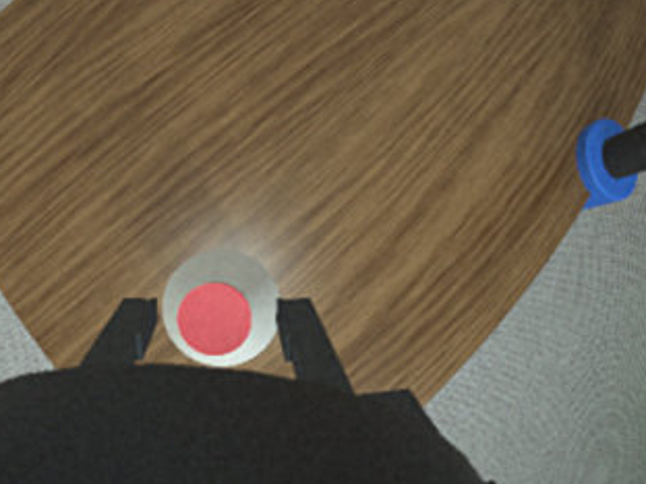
What's the camera depth reading for the bottle at (220,307)?
17.5 centimeters.

Distance of the point at (429,195) from the lens?
39.9 centimeters.

For this image, determine the depth of the point at (321,267).
37.8 centimeters.

For this image, determine the depth of the point at (50,300).
33.4 centimeters.

